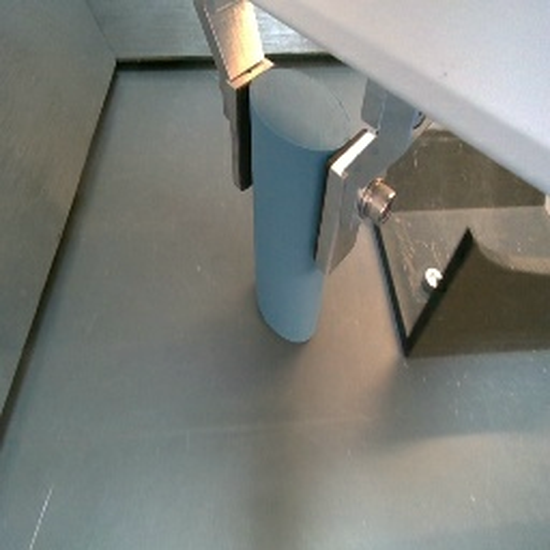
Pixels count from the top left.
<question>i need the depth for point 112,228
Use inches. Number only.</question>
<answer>8.9</answer>
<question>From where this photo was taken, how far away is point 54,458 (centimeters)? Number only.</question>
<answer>16.0</answer>
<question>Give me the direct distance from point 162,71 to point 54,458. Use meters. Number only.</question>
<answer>0.255</answer>
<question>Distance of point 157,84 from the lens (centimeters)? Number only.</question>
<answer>29.9</answer>
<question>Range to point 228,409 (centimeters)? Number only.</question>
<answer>17.3</answer>
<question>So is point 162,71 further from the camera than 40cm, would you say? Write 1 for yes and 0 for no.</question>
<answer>0</answer>
